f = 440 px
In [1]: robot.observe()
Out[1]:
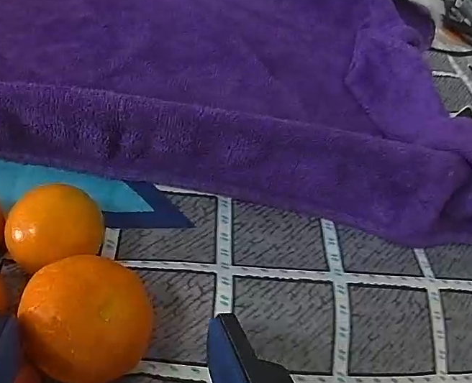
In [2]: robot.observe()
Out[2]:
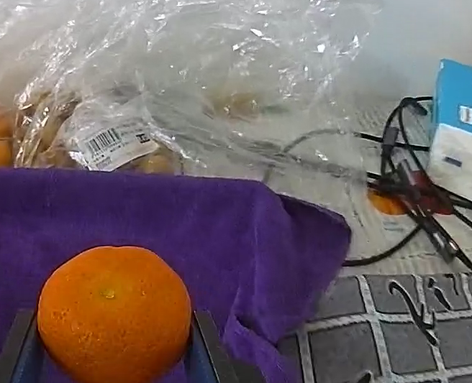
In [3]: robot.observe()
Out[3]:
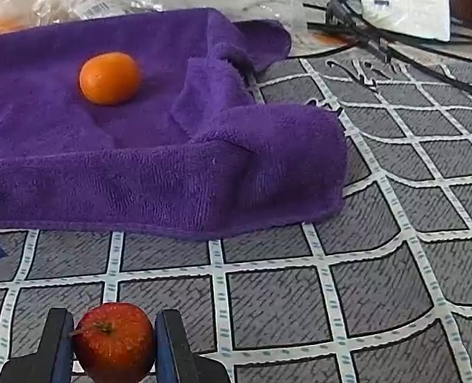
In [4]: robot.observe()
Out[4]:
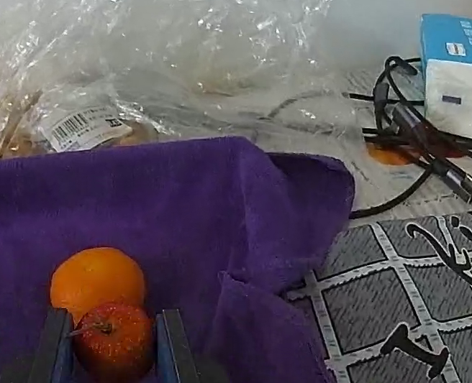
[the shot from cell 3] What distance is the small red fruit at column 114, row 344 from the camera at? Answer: 9.9 cm
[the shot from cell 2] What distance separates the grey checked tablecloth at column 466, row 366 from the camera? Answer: 22.7 cm
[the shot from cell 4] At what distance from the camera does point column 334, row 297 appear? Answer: 19.4 cm
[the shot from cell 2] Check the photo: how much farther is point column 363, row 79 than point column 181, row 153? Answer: 13.6 cm
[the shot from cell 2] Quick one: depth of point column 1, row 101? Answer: 31.8 cm
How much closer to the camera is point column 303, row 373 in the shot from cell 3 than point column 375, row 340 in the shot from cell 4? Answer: 3.1 cm
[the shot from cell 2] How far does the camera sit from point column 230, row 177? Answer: 29.5 cm
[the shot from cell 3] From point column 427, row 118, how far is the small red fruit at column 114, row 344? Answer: 24.5 cm
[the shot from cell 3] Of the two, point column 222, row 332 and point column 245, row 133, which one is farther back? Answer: Point column 245, row 133
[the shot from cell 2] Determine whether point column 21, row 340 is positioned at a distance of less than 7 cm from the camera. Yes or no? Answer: No
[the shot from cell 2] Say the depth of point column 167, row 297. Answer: 10.5 cm
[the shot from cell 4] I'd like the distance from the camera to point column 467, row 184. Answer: 24.8 cm
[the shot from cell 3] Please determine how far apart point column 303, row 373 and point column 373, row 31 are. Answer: 33.3 cm
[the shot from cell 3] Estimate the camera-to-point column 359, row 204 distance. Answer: 20.3 cm
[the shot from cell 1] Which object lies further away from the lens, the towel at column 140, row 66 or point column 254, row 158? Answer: The towel at column 140, row 66
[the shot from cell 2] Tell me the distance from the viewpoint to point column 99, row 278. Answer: 10.2 cm
